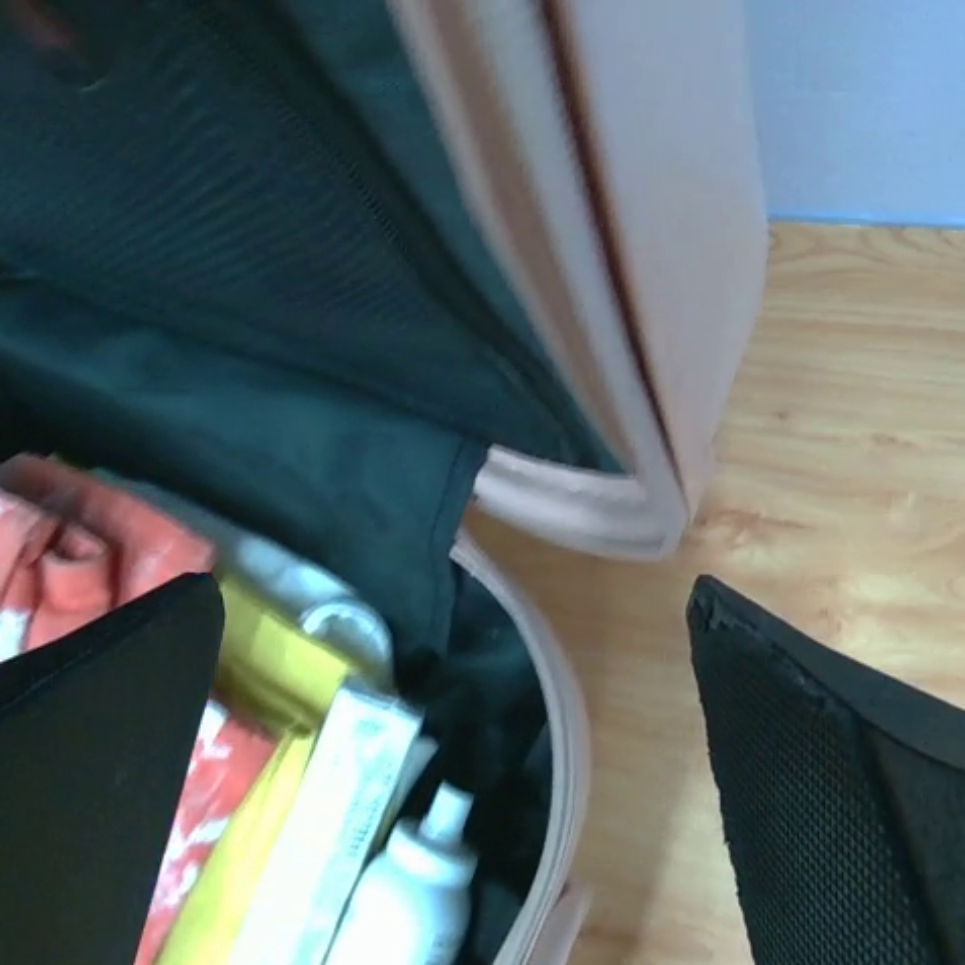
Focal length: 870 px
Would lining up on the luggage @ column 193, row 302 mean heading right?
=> no
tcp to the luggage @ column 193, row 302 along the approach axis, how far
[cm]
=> 14.7 cm
